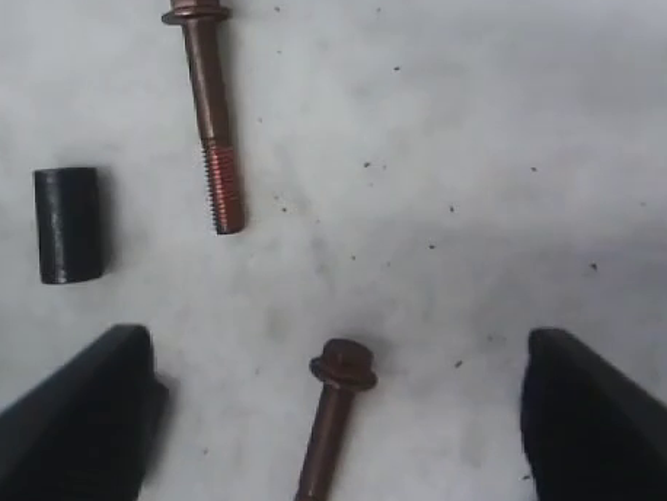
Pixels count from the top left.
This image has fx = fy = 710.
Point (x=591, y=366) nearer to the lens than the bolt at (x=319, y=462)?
Yes
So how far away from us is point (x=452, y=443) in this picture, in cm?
About 22.7 cm
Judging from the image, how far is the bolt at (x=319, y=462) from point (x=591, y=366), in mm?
About 132 mm
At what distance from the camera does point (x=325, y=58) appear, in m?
About 0.218 m
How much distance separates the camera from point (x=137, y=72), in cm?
About 22.4 cm
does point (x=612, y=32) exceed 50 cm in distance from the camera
No
